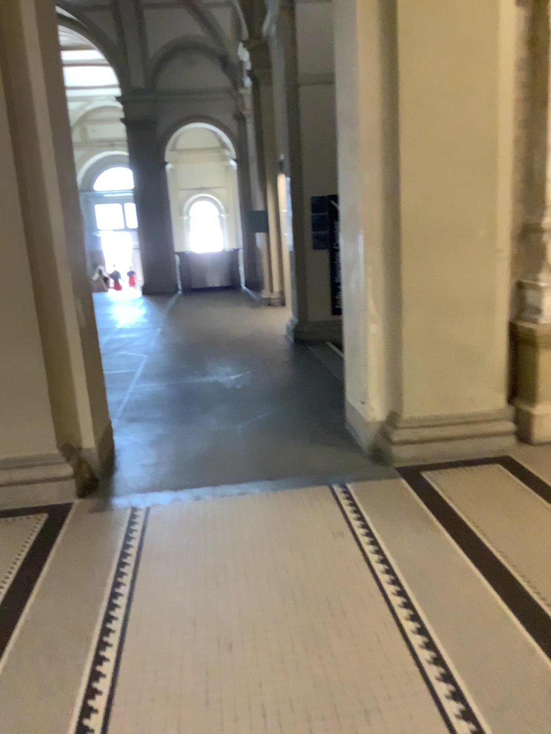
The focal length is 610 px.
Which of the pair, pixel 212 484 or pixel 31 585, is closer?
pixel 31 585

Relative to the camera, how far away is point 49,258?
3342 millimetres

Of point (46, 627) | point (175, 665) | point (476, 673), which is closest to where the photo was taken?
point (476, 673)

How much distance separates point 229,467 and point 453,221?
2.05 m

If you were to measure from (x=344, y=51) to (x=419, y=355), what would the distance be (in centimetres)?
192

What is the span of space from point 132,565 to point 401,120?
8.98 feet

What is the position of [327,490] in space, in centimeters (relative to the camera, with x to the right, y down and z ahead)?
(30, 75, 347)

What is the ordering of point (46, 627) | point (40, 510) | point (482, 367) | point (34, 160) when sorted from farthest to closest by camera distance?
point (482, 367) > point (40, 510) > point (34, 160) > point (46, 627)

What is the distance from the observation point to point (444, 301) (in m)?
3.60

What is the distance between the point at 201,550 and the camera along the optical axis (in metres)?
2.89

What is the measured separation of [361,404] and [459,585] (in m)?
1.70

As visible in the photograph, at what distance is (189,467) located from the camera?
3.98 m

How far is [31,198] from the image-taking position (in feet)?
10.7

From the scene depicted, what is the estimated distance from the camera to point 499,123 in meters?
3.53

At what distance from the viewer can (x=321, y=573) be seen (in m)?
2.63

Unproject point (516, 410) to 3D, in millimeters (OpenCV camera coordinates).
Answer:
(1574, 332, 3943)

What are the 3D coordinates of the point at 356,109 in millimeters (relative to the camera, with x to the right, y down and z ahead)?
(476, -1461, 3543)

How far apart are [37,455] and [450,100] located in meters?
3.11

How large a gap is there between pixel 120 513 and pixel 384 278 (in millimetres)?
2075

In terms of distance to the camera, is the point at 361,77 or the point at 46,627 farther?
the point at 361,77

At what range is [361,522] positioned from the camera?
10.0 feet

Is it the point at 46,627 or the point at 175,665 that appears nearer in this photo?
the point at 175,665

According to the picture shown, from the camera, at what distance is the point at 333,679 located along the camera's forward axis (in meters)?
2.02
